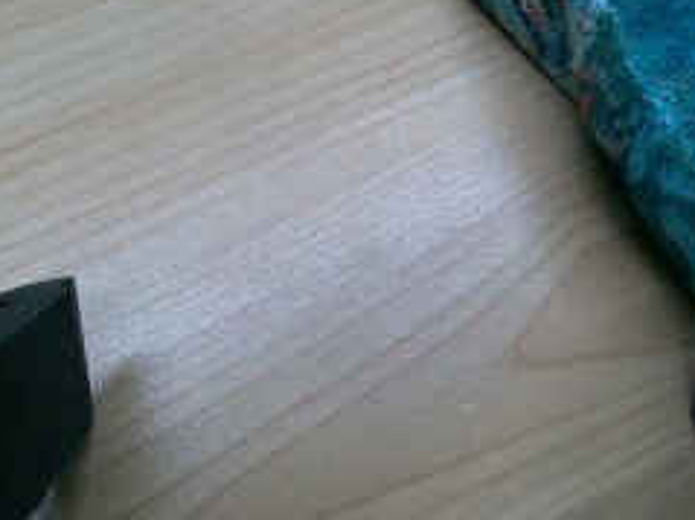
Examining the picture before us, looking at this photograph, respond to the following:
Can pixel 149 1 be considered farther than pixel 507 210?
Yes

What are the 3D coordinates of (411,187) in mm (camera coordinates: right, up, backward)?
(12, 13, -115)

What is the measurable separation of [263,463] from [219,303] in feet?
0.088

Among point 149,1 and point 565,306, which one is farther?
point 149,1

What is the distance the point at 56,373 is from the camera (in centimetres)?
7.6

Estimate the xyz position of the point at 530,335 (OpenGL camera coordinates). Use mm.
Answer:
(30, -12, -103)

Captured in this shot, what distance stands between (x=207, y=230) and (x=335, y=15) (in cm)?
5.8

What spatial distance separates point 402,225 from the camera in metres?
0.112

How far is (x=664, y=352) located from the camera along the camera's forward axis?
102mm

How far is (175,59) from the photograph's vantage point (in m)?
0.128

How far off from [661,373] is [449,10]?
3.34 inches

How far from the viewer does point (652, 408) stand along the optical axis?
0.098m

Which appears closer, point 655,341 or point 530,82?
point 655,341

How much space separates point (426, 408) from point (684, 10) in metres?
0.099

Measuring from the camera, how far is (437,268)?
108 mm

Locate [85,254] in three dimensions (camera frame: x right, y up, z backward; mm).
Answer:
(-45, 1, -107)

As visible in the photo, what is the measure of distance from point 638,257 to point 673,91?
0.037m

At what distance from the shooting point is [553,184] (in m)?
0.116

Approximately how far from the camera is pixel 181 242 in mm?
109

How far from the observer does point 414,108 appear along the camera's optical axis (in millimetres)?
124

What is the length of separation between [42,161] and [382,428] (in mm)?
79
